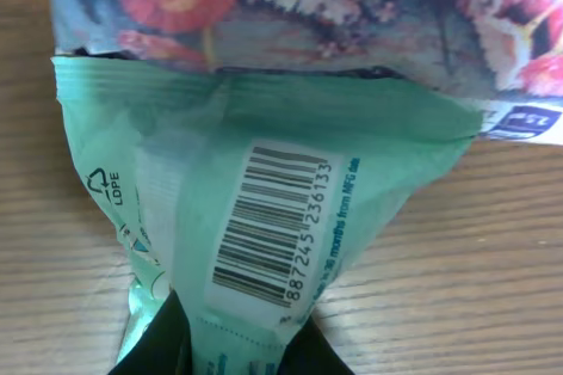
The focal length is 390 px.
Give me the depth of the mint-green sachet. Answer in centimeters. 7.3 cm.
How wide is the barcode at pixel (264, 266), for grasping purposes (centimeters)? 1.6 cm.
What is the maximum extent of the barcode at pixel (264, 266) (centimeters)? 2.9 cm.
